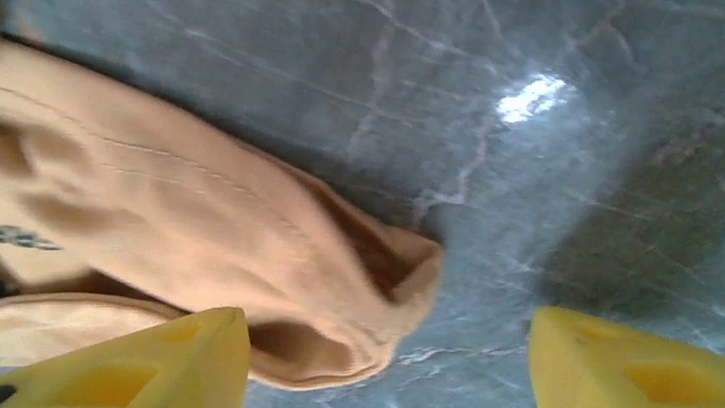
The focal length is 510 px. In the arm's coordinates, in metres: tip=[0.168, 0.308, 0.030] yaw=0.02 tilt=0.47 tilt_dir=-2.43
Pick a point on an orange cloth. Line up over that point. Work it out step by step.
Orange cloth: pixel (155, 201)
Where the gripper would land: (402, 294)
Offset right in the picture ≈ -0.055 m
Offset up in the picture ≈ 0.007 m
Picture right, in the arm's axes = (cos(yaw), sin(yaw)) = (cos(0.02), sin(0.02)) = (1.000, 0.020)
Picture up, in the arm's axes = (-sin(yaw), cos(yaw)) = (-0.020, 1.000)
Move = offset right × picture right + offset up × picture up = -0.055 × (1.000, 0.020) + 0.007 × (-0.020, 1.000) = (-0.055, 0.006) m
New position = tip + move = (0.168, 0.308) + (-0.055, 0.006) = (0.113, 0.314) m
Distance to move = √((-0.055)² + 0.006²) = 0.055 m
Lined up to begin with (within 0.02 m)? 0.055 ≥ 0.02, so no
